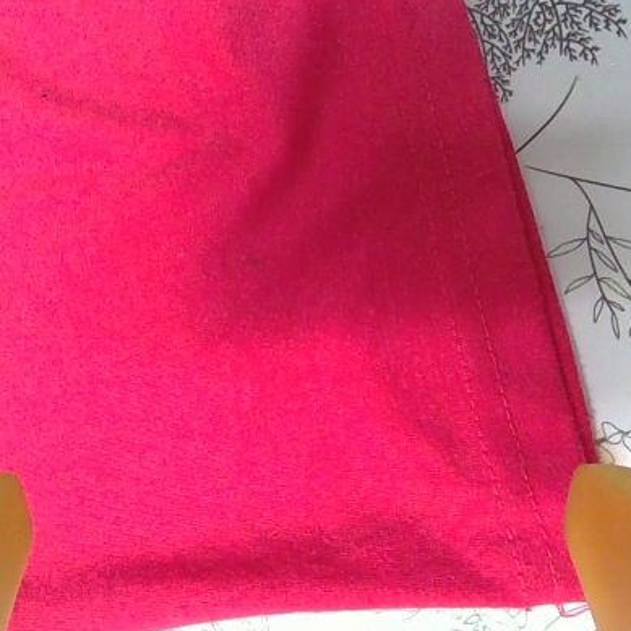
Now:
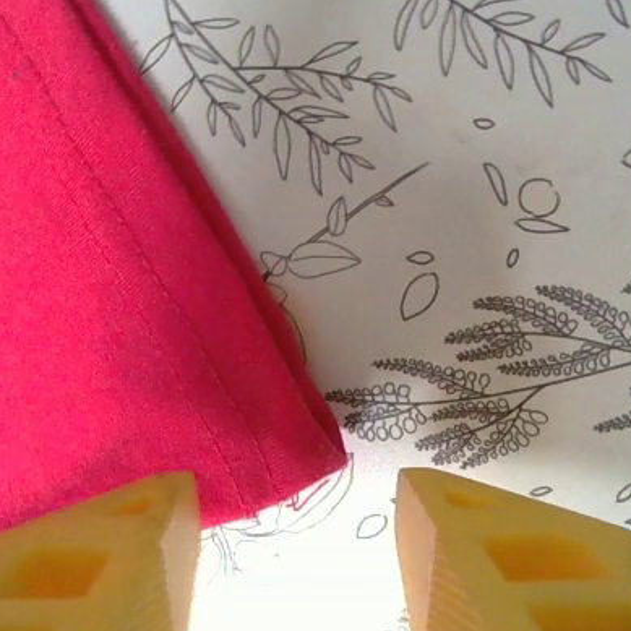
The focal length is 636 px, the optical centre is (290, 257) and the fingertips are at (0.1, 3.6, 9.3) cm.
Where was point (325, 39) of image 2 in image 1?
out of view
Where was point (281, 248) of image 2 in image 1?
[622, 424]
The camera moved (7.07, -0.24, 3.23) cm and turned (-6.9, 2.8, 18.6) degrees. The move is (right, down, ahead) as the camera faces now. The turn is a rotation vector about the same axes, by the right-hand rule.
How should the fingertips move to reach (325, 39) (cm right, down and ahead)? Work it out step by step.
Same point in image 1: out of view, so can't triangulate
Depth ≈ 10.0 cm
Right of the camera = (x - centre x) * depth / focal length = (325 - 290) * 10.0 / 636 = 0.6 cm
Down from the camera = (y - centre y) * depth / focal length = (39 - 257) * 10.0 / 636 = -3.4 cm
Offset = (right, down, depth) - fingertips = (0.6, -3.4, 10.0) - (0.1, 3.6, 9.3) = (0.5, -7.0, 0.7) cm
Between the fingers? no
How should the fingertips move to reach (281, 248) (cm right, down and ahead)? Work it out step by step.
Same point in image 1: (622, 424)
Lens distortion: small
Without the rotation = (622, 424) rotated by (6.9, -2.8, -18.6) degrees = (602, 238)
Disparity in x = 602 - 281 = 321 px
Pixels from centre = 602 - 290 = 312 px
Depth = (focal length * move right - pixels from centre * move ahead) / disparity = (636 * 7.07 - 312 * 3.23) / 321 = (4496.52 - 1007.76) / 321 = 3488.76 / 321 = 10.9 cm
Right of the camera = (x - centre x) * depth / focal length = (281 - 290) * 10.9 / 636 = -0.2 cm
Down from the camera = (y - centre y) * depth / focal length = (248 - 257) * 10.9 / 636 = -0.2 cm
Offset = (right, down, depth) - fingertips = (-0.2, -0.2, 10.9) - (0.1, 3.6, 9.3) = (-0.3, -3.8, 1.6) cm
Between the fingers? no
